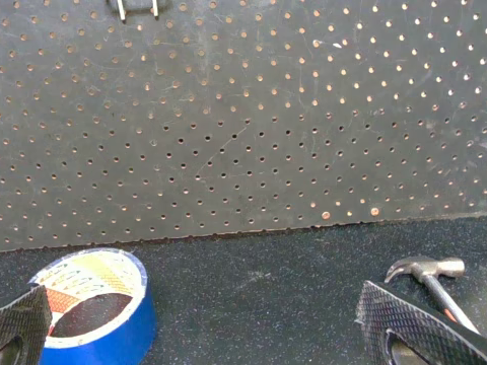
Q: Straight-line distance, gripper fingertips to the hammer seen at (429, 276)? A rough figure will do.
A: 257 mm
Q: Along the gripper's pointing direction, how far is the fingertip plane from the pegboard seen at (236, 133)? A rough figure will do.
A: 229 mm
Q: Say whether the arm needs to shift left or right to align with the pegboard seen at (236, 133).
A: right
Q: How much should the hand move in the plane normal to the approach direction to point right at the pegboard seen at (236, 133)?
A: 26 mm to the right, 32 mm down
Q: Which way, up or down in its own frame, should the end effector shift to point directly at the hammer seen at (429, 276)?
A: down
